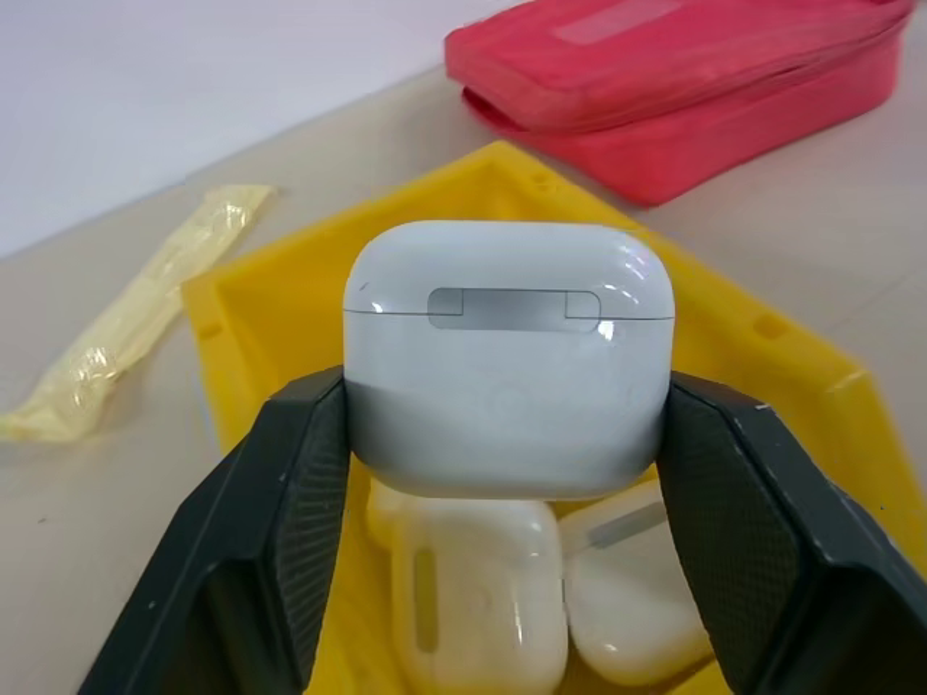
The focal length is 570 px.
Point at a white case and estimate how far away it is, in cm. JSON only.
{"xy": [507, 349], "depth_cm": 8.6}
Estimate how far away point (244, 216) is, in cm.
41.7
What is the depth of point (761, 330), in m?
0.131
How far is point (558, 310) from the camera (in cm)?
8.5
